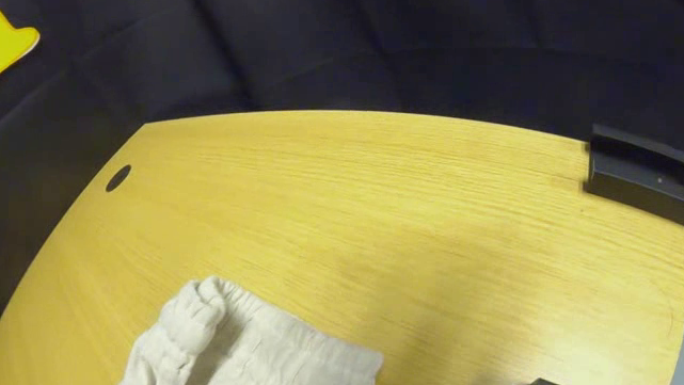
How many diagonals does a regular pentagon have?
A regular pentagon has five diagonals.
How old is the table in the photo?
The photo can't tell us the table's age.
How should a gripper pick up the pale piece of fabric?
Pinch a raised fold gently and lift slowly so that the cloth doesn't snag or slip.
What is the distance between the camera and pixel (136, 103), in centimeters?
56.9
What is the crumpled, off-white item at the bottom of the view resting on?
It is resting on the light wood-grain tabletop.
